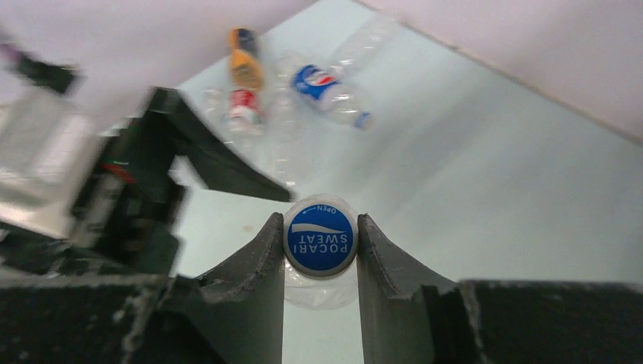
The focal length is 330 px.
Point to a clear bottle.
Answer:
(322, 287)

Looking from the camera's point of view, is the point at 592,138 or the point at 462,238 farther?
the point at 592,138

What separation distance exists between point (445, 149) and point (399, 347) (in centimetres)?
52.5

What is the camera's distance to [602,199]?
0.471 meters

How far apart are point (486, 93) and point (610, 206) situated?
26.6 centimetres

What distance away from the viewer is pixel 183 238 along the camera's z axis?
1.670ft

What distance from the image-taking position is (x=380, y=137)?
22.47 inches

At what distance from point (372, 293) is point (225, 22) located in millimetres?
784

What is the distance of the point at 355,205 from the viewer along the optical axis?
0.506m

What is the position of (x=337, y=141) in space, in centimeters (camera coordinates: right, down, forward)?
(2.2, -7.2, 57.5)

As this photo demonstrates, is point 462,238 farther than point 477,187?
No

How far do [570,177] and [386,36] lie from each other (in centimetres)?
44.3

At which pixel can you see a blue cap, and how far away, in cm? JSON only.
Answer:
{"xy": [320, 237], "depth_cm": 11.8}

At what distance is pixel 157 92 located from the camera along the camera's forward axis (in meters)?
0.199

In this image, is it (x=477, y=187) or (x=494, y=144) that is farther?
(x=494, y=144)

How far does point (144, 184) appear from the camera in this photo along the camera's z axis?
196 mm

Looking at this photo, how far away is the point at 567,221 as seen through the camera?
18.09 inches

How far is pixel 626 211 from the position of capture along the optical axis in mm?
459

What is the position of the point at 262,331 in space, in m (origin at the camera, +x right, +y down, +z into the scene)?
(-0.017, 0.040, 0.088)
